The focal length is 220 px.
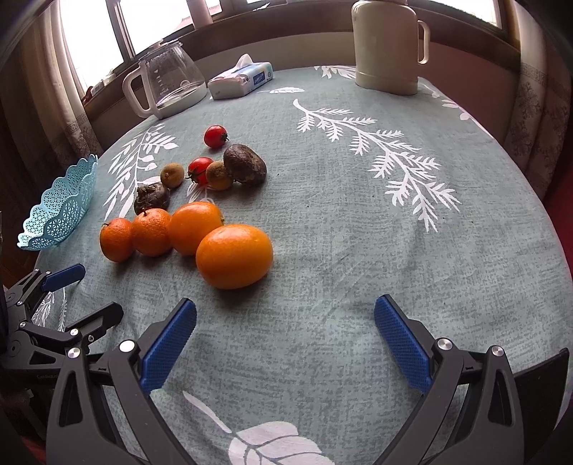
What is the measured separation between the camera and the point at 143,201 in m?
0.180

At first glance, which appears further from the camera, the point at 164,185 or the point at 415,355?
the point at 164,185

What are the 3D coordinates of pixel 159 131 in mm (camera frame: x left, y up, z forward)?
(247, 208, 351)

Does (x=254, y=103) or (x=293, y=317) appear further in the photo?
(x=254, y=103)

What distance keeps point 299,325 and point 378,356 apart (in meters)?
0.044

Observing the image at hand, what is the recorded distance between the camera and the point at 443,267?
11.0cm

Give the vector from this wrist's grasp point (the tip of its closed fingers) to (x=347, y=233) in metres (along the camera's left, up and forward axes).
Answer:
(-0.040, 0.038, 0.011)

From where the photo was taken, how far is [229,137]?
257 millimetres

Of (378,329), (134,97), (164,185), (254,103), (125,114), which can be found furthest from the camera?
(125,114)

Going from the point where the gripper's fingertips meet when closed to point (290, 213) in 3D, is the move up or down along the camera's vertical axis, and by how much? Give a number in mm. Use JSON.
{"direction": "up", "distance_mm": 53}

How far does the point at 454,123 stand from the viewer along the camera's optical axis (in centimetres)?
20.2

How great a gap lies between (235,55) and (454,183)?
701 mm

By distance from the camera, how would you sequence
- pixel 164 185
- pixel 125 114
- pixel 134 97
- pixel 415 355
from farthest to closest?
1. pixel 125 114
2. pixel 134 97
3. pixel 164 185
4. pixel 415 355

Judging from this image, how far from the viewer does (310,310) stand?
0.113 metres

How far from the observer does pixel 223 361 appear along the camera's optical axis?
0.331 ft

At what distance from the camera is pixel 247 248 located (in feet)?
0.371

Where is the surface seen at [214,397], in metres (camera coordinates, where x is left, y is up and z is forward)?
(0.037, -0.085, 0.089)

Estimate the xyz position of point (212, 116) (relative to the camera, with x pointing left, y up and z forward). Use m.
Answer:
(0.118, 0.198, 0.313)

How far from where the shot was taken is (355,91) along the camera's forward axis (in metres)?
0.294

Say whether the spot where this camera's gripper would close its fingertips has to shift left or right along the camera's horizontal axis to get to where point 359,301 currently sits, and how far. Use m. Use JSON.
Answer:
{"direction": "right", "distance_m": 0.039}

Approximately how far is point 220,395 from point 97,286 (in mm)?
158

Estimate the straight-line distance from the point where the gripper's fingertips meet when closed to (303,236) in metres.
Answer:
0.041

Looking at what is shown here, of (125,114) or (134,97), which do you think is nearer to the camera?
(134,97)

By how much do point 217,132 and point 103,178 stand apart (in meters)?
0.262

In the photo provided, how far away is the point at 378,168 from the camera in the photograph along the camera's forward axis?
17.3 cm

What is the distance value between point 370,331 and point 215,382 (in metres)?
0.086

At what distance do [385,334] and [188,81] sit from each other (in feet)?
1.934
